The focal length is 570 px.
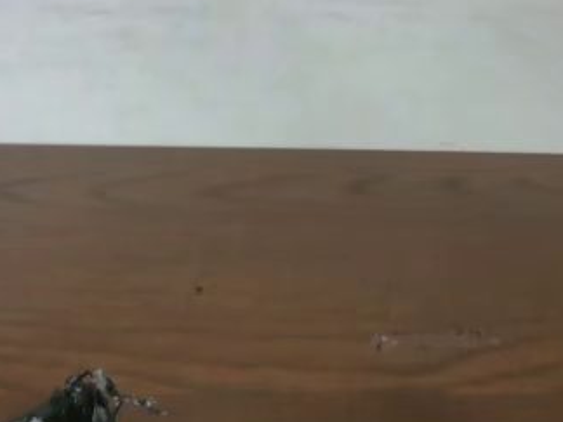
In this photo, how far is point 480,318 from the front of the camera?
0.364 m

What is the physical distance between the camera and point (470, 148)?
595mm

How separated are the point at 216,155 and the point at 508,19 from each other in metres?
0.328

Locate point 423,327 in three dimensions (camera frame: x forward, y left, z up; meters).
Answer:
(0.362, -0.094, -0.077)

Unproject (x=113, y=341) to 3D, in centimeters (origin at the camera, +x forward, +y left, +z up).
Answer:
(37.1, 10.2, -8.1)

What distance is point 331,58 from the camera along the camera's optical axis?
0.569m

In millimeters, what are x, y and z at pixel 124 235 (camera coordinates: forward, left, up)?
(483, 124, -20)

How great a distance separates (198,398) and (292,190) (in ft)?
0.834

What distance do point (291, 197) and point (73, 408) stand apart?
1.453 feet

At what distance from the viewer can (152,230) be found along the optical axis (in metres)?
0.489

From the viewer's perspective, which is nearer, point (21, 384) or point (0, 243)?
point (21, 384)

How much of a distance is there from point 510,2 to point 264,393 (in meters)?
0.431

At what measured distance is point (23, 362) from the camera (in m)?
0.362

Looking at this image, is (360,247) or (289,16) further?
(289,16)

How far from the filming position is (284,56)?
57.5 cm

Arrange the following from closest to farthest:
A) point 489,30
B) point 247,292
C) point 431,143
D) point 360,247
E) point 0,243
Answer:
point 247,292 → point 360,247 → point 0,243 → point 489,30 → point 431,143

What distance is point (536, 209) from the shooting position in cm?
48.8

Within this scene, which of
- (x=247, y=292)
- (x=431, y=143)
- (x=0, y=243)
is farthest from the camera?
(x=431, y=143)

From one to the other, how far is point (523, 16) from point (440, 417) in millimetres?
410

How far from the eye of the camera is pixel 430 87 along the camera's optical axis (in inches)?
22.43

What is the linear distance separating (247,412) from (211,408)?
0.81 inches

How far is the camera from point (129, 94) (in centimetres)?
61.6
